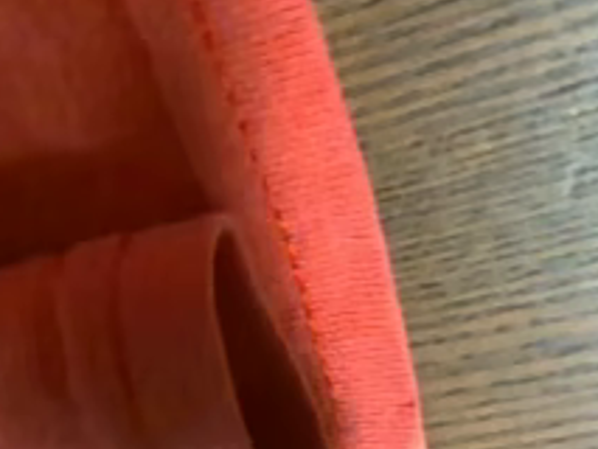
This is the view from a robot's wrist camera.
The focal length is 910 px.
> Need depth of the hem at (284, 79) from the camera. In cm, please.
roughly 7.9 centimeters
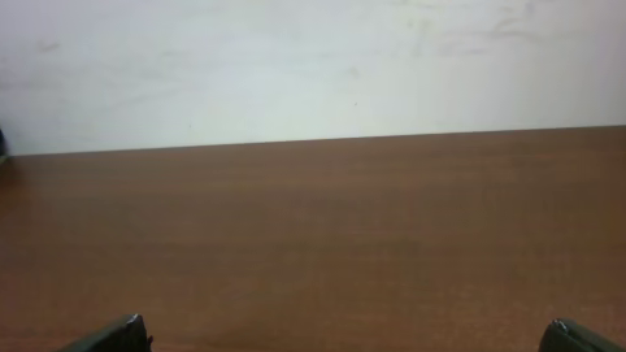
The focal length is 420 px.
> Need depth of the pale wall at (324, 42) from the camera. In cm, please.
roughly 57.7 centimeters
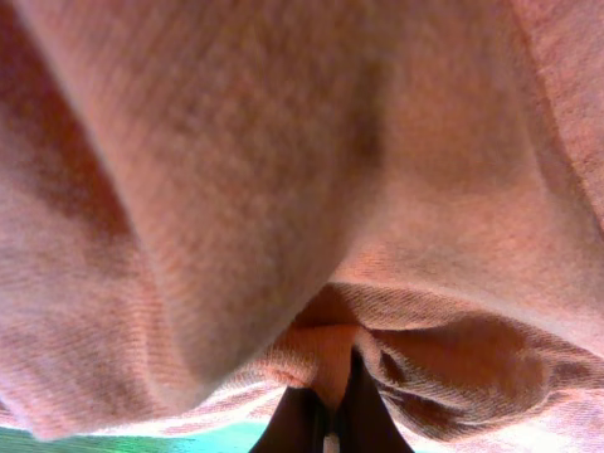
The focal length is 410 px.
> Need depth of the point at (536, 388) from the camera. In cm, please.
roughly 8.9 centimeters
